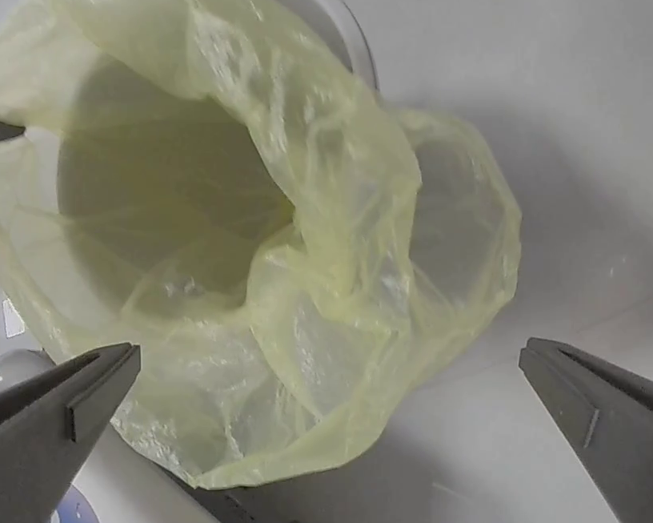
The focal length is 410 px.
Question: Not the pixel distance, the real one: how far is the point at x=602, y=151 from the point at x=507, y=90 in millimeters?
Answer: 111

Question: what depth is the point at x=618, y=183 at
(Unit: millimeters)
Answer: 336

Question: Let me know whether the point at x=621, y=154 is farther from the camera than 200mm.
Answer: yes

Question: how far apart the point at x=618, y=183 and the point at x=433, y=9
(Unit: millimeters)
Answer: 268

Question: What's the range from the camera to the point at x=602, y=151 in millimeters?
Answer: 339

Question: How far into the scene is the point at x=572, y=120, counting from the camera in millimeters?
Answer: 347

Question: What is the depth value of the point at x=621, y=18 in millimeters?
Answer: 318

